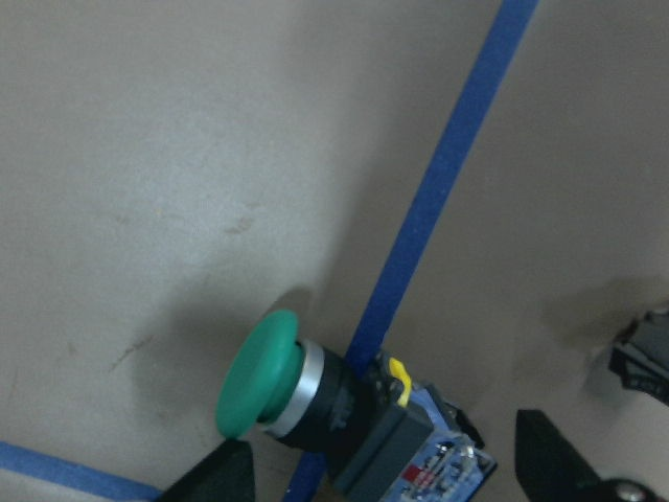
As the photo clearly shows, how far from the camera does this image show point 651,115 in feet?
0.500

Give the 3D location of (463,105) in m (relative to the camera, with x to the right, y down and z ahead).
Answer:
(0.038, -0.045, 0.146)

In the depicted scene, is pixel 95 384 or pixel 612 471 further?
pixel 612 471

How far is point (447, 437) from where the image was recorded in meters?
0.136

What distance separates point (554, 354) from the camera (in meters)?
0.167

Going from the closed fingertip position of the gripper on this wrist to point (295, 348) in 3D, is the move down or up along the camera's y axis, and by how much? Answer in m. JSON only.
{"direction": "up", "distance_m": 0.031}

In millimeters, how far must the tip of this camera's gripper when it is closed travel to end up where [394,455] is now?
29

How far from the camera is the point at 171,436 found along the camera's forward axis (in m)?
0.161

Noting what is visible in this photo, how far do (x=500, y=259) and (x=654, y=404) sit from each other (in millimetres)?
84

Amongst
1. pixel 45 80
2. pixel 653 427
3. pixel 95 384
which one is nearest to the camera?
pixel 45 80

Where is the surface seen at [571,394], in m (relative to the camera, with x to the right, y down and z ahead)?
(0.083, 0.050, 0.172)

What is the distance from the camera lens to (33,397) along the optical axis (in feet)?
0.504

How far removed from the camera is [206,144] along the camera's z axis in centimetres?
14.2

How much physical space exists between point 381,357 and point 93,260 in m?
0.093

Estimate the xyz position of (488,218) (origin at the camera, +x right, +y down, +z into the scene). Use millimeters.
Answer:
(48, -11, 155)

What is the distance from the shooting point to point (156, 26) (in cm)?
13.4

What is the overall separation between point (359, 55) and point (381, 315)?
0.080m

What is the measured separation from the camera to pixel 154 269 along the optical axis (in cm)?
14.8

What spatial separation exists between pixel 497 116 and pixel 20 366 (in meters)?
0.167

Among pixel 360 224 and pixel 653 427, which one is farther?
pixel 653 427

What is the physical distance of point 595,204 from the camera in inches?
6.17

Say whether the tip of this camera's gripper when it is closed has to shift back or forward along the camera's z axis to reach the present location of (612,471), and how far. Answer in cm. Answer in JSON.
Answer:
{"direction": "forward", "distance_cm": 2.1}

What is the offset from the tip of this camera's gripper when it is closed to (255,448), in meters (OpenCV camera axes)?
(-0.040, 0.009, 0.005)

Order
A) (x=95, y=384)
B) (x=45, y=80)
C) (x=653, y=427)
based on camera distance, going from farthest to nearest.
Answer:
(x=653, y=427) → (x=95, y=384) → (x=45, y=80)

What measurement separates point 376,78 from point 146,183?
0.074m

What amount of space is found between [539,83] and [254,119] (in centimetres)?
8.7
